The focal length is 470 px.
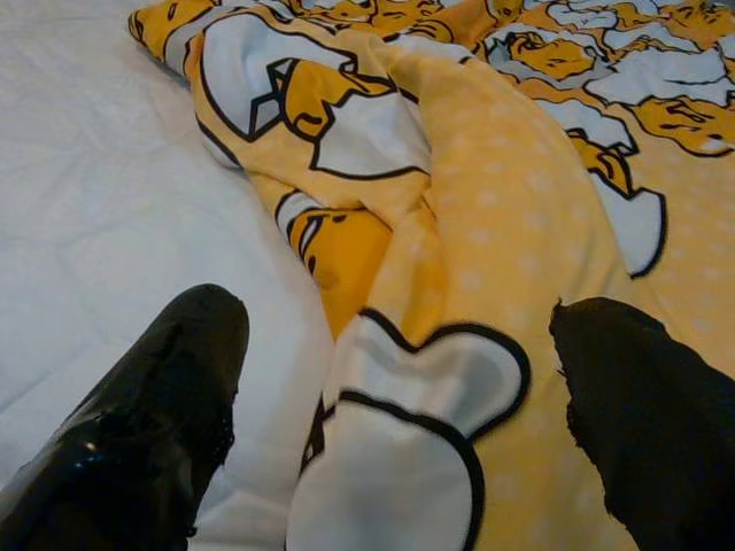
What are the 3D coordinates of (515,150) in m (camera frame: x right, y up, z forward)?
(0.083, 0.069, 0.269)

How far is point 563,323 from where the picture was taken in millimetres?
104

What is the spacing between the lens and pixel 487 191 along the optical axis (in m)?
0.250

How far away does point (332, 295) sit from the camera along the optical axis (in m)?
0.269

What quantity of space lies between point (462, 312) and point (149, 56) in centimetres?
53.3

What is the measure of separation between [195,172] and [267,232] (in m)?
0.100

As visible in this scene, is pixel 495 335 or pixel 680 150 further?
pixel 680 150

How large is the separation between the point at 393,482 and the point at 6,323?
256 millimetres

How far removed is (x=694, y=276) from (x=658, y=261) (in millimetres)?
23

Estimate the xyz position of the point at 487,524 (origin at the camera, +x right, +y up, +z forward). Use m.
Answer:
(0.046, -0.099, 0.183)

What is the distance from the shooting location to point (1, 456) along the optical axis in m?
0.250

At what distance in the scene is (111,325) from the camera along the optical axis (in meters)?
0.282

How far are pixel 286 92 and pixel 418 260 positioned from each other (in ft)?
0.731

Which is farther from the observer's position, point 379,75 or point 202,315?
point 379,75

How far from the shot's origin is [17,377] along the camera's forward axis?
10.43 inches

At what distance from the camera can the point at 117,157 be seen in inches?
15.67

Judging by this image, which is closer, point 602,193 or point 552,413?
point 552,413

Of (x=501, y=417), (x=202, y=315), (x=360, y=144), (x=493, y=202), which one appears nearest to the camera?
(x=202, y=315)

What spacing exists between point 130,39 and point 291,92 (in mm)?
345

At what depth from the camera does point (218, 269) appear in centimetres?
30.9

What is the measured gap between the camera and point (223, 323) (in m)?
0.089

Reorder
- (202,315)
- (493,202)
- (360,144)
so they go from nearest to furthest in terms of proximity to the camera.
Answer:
(202,315) → (493,202) → (360,144)

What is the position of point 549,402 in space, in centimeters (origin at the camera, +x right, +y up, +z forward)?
(7.4, -5.4, 19.3)
